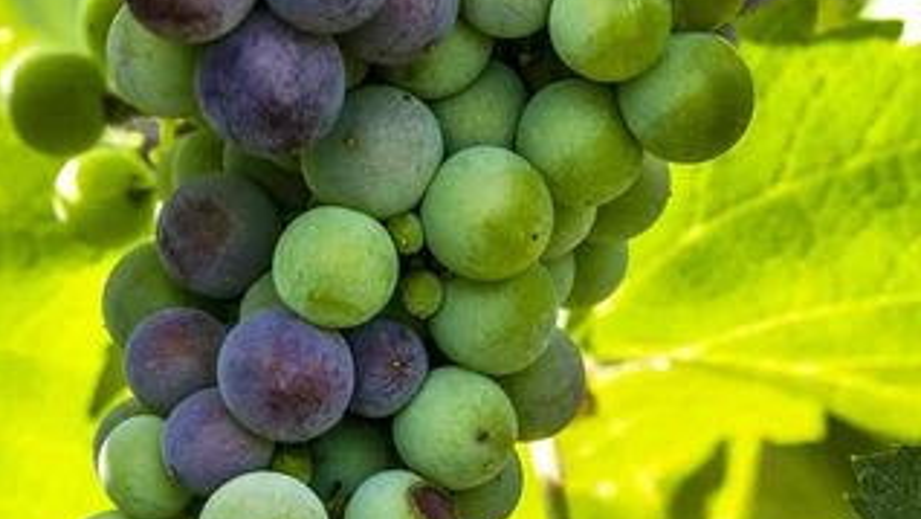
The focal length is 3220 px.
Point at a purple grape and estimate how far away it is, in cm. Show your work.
Position in the image: (270, 88)
Edges: (198, 82), (343, 91)
Size in pixels = √((343 − 198)² + (91 − 82)²) = 145 px
Real size ≈ 1.3 cm
Distance = focal length × real size / size in pixels = 3220 × 1.3 / 145 = 28.9 cm
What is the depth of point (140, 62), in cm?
30.9
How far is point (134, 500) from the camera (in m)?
0.304
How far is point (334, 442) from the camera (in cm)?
30.6
